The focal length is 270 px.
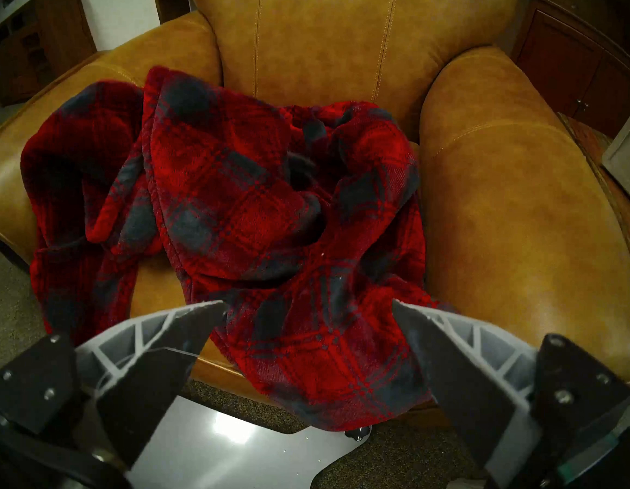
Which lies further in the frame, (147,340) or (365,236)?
(365,236)

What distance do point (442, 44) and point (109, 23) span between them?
2.375 meters

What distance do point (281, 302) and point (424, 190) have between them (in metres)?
0.285

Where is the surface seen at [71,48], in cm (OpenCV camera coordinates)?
(-185.8, -148.8, 141.8)

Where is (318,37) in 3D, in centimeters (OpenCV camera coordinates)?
(0.9, -43.3, 50.2)

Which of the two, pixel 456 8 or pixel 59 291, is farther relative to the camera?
pixel 456 8

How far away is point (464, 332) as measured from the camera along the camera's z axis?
7.9 centimetres

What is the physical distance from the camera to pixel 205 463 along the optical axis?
550mm

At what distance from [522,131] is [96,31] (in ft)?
9.103

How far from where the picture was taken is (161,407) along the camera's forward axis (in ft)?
0.231

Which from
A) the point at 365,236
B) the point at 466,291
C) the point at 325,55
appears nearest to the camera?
the point at 365,236

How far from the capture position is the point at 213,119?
0.846 feet

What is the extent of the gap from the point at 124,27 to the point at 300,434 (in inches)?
101.54

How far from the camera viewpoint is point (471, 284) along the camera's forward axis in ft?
0.846

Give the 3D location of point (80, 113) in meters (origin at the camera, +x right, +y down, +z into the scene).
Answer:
(-0.260, -0.145, 0.237)

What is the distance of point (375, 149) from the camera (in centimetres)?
26.8

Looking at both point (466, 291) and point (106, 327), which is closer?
point (466, 291)

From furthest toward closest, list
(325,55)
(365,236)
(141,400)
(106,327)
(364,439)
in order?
(364,439)
(325,55)
(106,327)
(365,236)
(141,400)

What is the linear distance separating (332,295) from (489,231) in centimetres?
18.8

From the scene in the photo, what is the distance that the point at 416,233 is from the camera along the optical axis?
12.18 inches

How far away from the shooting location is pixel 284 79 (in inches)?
22.21

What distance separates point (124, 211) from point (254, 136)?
7.00 inches

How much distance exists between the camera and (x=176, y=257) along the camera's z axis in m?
0.297
